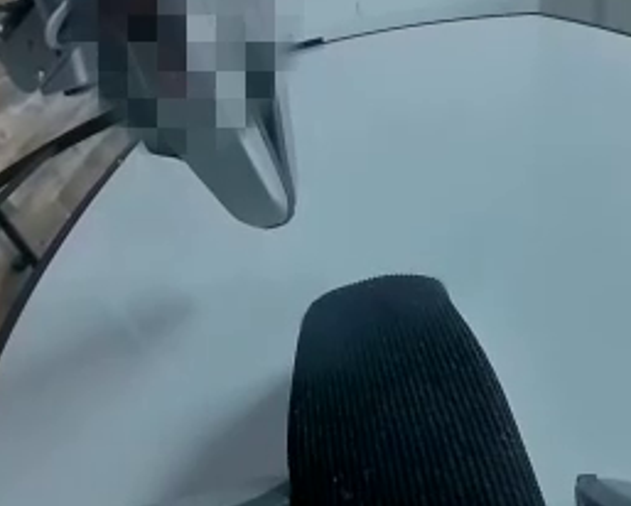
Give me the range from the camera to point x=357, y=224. About 20.8 cm from the camera.
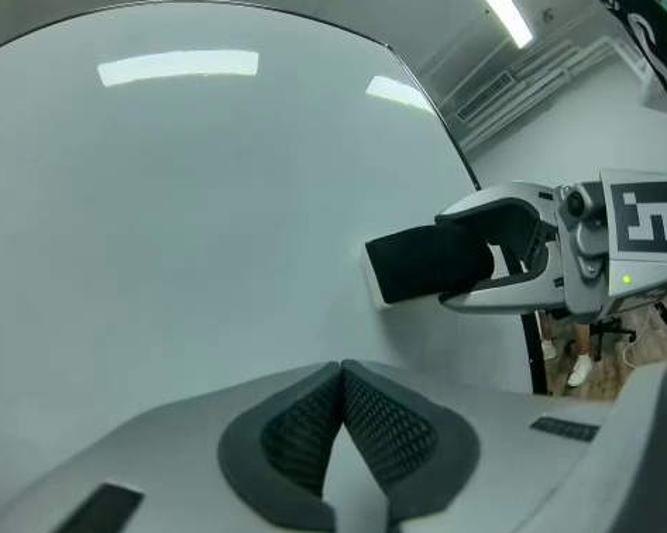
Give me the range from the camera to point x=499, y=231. About 17.7 cm from the camera.
